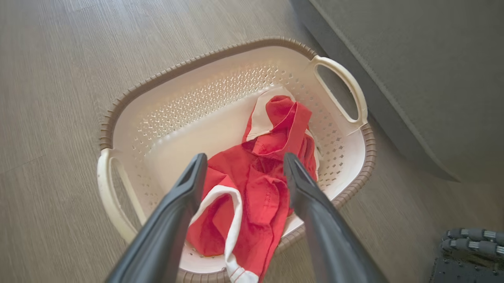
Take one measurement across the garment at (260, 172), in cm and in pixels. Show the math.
True size ≈ 21.1 cm
Edges: (216, 255), (298, 103)
Size in the image = √((298 - 216)² + (255 - 103)²) = 173 px
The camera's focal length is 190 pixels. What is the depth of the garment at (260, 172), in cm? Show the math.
Depth = focal length · true size / size in the image = 190 · 21.1 / 173 = 23.2 cm
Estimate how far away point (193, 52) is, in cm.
42.9
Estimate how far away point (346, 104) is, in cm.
43.8
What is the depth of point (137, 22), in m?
0.434
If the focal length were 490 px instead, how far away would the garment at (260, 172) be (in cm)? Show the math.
Depth = focal length · true size / size in the image = 490 · 21.1 / 173 = 59.8 cm
